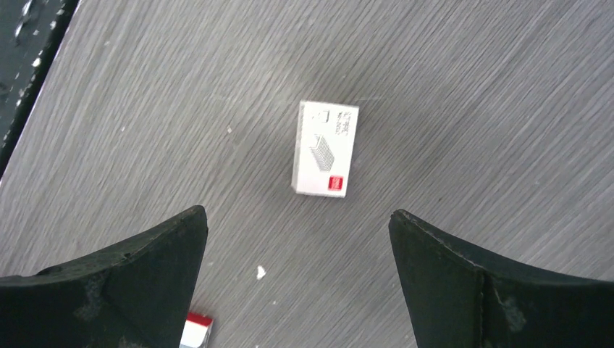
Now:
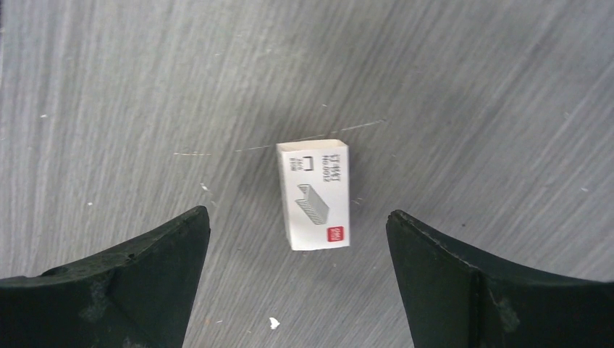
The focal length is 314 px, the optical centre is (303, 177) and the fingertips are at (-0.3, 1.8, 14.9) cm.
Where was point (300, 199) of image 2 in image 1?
[312, 146]
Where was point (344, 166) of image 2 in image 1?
[353, 124]
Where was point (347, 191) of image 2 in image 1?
[351, 146]
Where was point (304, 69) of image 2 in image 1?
[334, 43]
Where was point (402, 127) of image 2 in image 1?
[403, 105]
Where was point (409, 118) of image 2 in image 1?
[409, 99]
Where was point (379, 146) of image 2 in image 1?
[382, 117]
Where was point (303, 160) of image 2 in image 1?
[321, 113]
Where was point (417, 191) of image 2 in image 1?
[407, 162]
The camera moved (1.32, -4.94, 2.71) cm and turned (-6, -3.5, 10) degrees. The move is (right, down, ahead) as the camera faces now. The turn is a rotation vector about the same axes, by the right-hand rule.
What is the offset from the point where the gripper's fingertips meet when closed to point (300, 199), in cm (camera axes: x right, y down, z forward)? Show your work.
In image 1: (312, 146)
Lens distortion: small
Without the rotation = (312, 146) rotated by (6, 3.5, -10) degrees = (323, 110)
Parallax in y = 110 - 199 = -89 px
Pixels from centre = 110 - 177 = -67 px
Depth = (focal length * move down - pixels from centre * move ahead) / parallax = (314 * (-4.94) - (-67) * 2.71) / (-89) = (-1551.16 - (-181.57)) / (-89) = -1369.59 / (-89) = 15.4 cm
Right of the camera = (x - centre x) * depth / focal length = (300 - 303) * 15.4 / 314 = -0.1 cm
Down from the camera = (y - centre y) * depth / focal length = (199 - 177) * 15.4 / 314 = 1.1 cm
Offset = (right, down, depth) - fingertips = (-0.1, 1.1, 15.4) - (-0.3, 1.8, 14.9) = (0.2, -0.7, 0.5) cm
If I closed now, would that point be between the fingertips? maybe
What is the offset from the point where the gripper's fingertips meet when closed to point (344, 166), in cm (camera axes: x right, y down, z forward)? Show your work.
In image 1: (353, 124)
Lens distortion: small
Without the rotation = (353, 124) rotated by (6, 3.5, -10) degrees = (361, 79)
Parallax in y = 79 - 166 = -87 px
Pixels from centre = 79 - 177 = -98 px
Depth = (focal length * move down - pixels from centre * move ahead) / parallax = (314 * (-4.94) - (-98) * 2.71) / (-87) = (-1551.16 - (-265.58)) / (-87) = -1285.58 / (-87) = 14.8 cm
Right of the camera = (x - centre x) * depth / focal length = (344 - 303) * 14.8 / 314 = 1.9 cm
Down from the camera = (y - centre y) * depth / focal length = (166 - 177) * 14.8 / 314 = -0.5 cm
Offset = (right, down, depth) - fingertips = (1.9, -0.5, 14.8) - (-0.3, 1.8, 14.9) = (2.2, -2.3, -0.1) cm
If I closed now, would that point be between the fingertips? no
